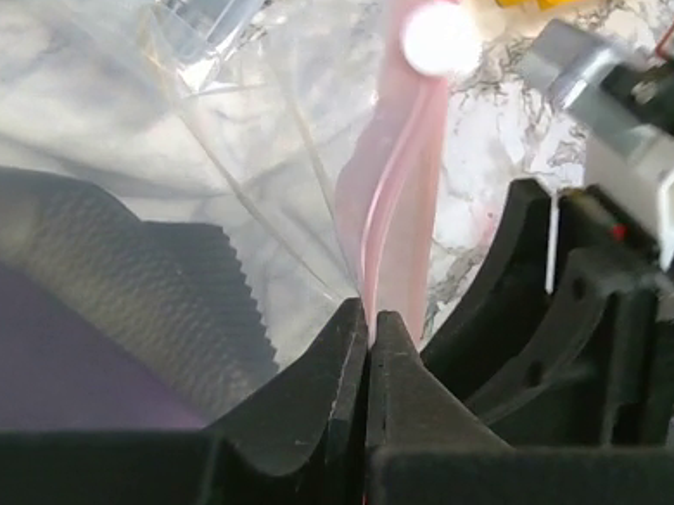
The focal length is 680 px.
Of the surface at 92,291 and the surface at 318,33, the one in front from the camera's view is the surface at 92,291.
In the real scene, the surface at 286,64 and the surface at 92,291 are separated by 6.7 inches, point to point.
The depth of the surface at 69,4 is 13.0 inches.
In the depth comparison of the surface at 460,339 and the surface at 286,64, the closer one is the surface at 460,339.
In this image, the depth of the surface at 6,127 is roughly 12.7 inches.
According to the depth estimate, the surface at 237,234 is 15.0 inches from the camera.
